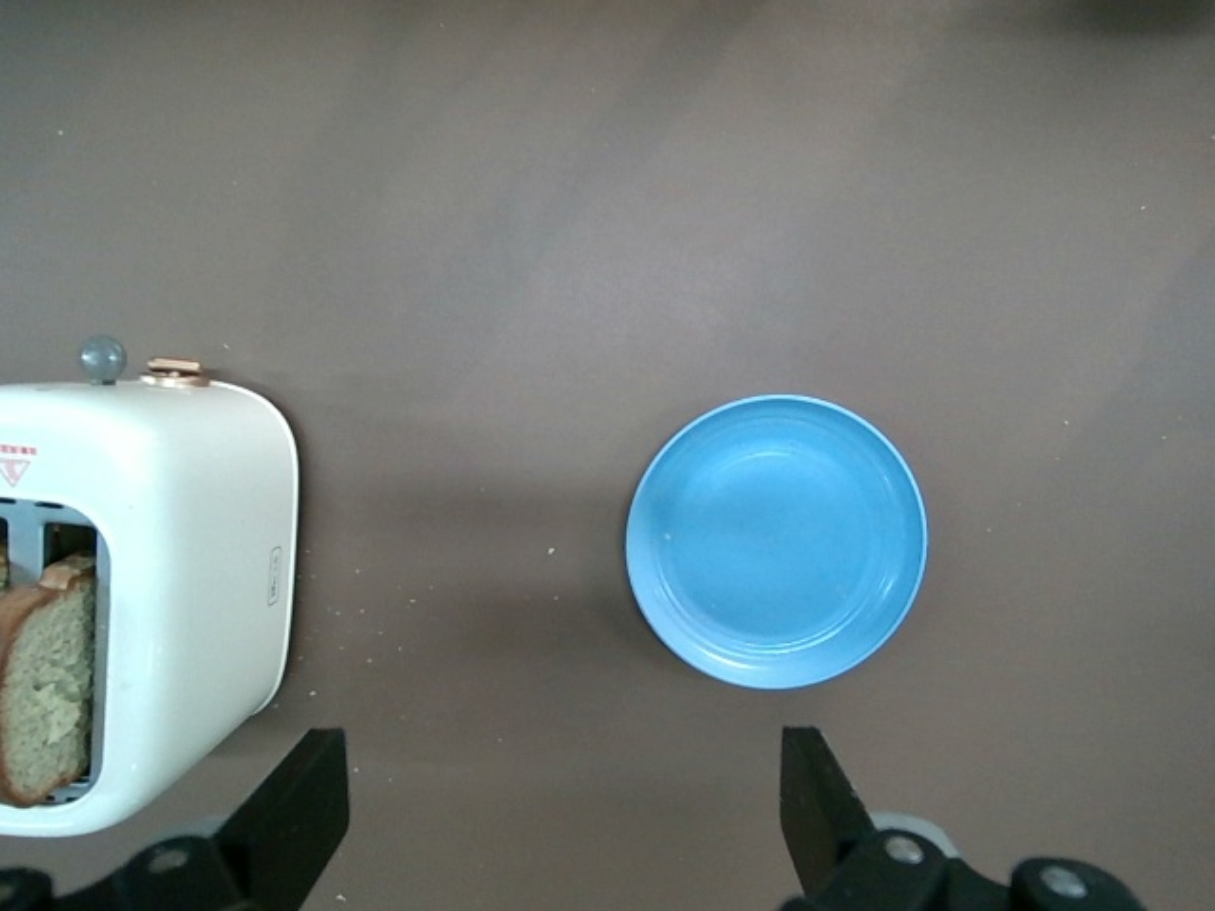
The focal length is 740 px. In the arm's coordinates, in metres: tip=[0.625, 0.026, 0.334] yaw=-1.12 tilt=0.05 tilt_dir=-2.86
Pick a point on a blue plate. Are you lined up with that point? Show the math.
Blue plate: pixel (779, 536)
Where the gripper would land: (603, 484)
Offset right in the picture ≈ 0.119 m
Offset up in the picture ≈ -0.038 m
Picture right, in the arm's axes = (cos(yaw), sin(yaw)) = (cos(-1.12), sin(-1.12)) = (0.436, -0.900)
Picture up, in the arm's axes = (-sin(yaw), cos(yaw)) = (0.900, 0.436)
Move = offset right · picture right + offset up · picture up = 0.119 · (0.436, -0.900) + (-0.038) · (0.900, 0.436) = (0.018, -0.124) m
New position = tip + move = (0.625, 0.026) + (0.018, -0.124) = (0.643, -0.098) m
Distance to move = √(0.018² + (-0.124)²) = 0.125 m
Lined up (within 0.02 m)? 0.125 ≥ 0.02, so no
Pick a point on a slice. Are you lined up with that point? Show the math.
Slice: pixel (48, 615)
Where the gripper would land: (603, 484)
Offset right in the picture ≈ -0.247 m
Offset up in the picture ≈ -0.024 m
Picture right, in the arm's axes = (cos(yaw), sin(yaw)) = (cos(-1.12), sin(-1.12)) = (0.436, -0.900)
Picture up, in the arm's axes = (-sin(yaw), cos(yaw)) = (0.900, 0.436)
Move = offset right · picture right + offset up · picture up = -0.247 · (0.436, -0.900) + (-0.024) · (0.900, 0.436) = (-0.129, 0.212) m
New position = tip + move = (0.625, 0.026) + (-0.129, 0.212) = (0.496, 0.238) m
Distance to move = √((-0.129)² + 0.212²) = 0.248 m
Lined up (within 0.02 m)? 0.248 ≥ 0.02, so no
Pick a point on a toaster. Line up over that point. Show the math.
Toaster: pixel (162, 473)
Where the gripper would land: (603, 484)
Offset right in the picture ≈ -0.207 m
Offset up in the picture ≈ 0.036 m
Picture right, in the arm's axes = (cos(yaw), sin(yaw)) = (cos(-1.12), sin(-1.12)) = (0.436, -0.900)
Picture up, in the arm's axes = (-sin(yaw), cos(yaw)) = (0.900, 0.436)
Move = offset right · picture right + offset up · picture up = -0.207 · (0.436, -0.900) + 0.036 · (0.900, 0.436) = (-0.058, 0.202) m
New position = tip + move = (0.625, 0.026) + (-0.058, 0.202) = (0.567, 0.228) m
Distance to move = √((-0.058)² + 0.202²) = 0.210 m
Lined up before moving (within 0.02 m)? 0.210 ≥ 0.02, so no
